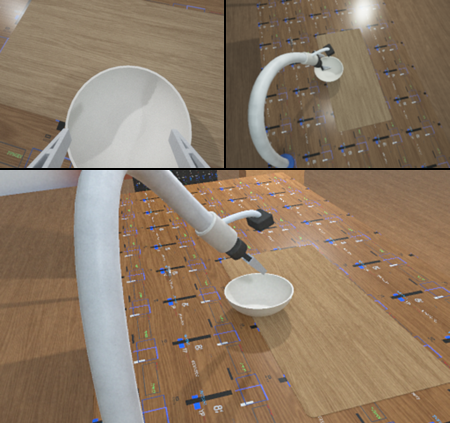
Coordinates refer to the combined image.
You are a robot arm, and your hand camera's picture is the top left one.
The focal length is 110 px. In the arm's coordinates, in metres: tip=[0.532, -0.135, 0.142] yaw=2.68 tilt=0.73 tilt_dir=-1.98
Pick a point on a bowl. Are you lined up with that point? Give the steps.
Bowl: pixel (126, 120)
Going straight down, the gripper lands at: (123, 123)
Error right in the image: about 0.004 m
Error up in the image: about 0.004 m
Image right, in the arm's axes = (cos(yaw), sin(yaw)) = (cos(2.68), sin(2.68)) = (-0.895, 0.445)
Image up, in the arm's axes = (-sin(yaw), cos(yaw)) = (-0.445, -0.895)
Move = error right * image right + error up * image up = 0.004 * (-0.895, 0.445) + 0.004 * (-0.445, -0.895) = (-0.005, -0.002) m
New position = tip + move = (0.532, -0.135) + (-0.005, -0.002) = (0.527, -0.137) m
Distance to move = sqrt((-0.005)^2 + (-0.002)^2) = 0.005 m
Lined up (within 0.02 m)? 0.005 < 0.02, so yes
